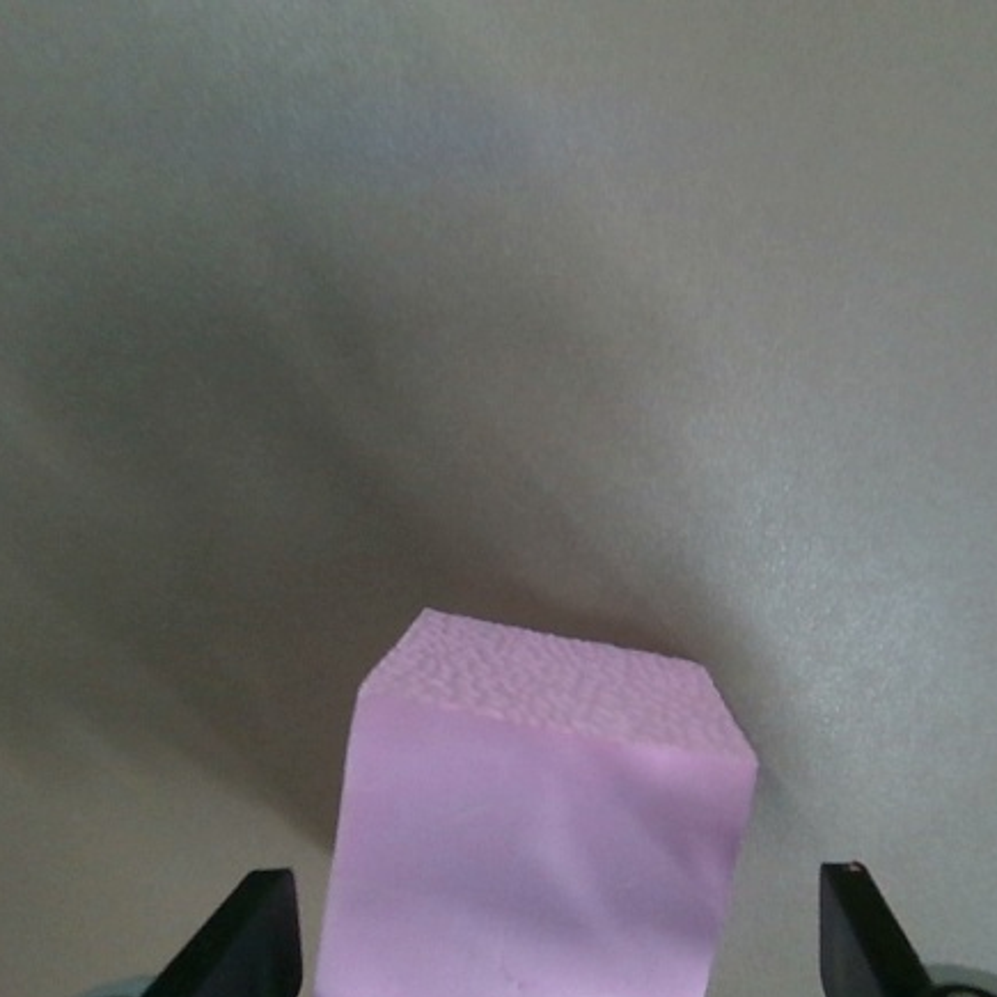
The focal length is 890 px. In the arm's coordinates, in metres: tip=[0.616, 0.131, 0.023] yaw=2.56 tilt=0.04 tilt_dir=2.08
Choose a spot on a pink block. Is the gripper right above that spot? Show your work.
Pink block: pixel (535, 897)
Spot straight below the gripper: (561, 876)
Error right in the picture: about -0.003 m
Error up in the picture: about 0.014 m, after correcting for the viewing angle (in raw pixels, the point is below the landing spot)
Picture right, in the arm's axes = (cos(yaw), sin(yaw)) = (cos(2.56), sin(2.56)) = (-0.836, 0.549)
Picture up, in the arm's axes = (-sin(yaw), cos(yaw)) = (-0.549, -0.836)
Move = error right * picture right + error up * picture up = -0.003 * (-0.836, 0.549) + 0.014 * (-0.549, -0.836) = (-0.005, -0.013) m
Target = tip + move = (0.616, 0.131) + (-0.005, -0.013) = (0.611, 0.118) m
Distance to move = sqrt((-0.005)^2 + (-0.013)^2) = 0.014 m
Lined up (within 0.02 m)? 0.014 < 0.02, so yes
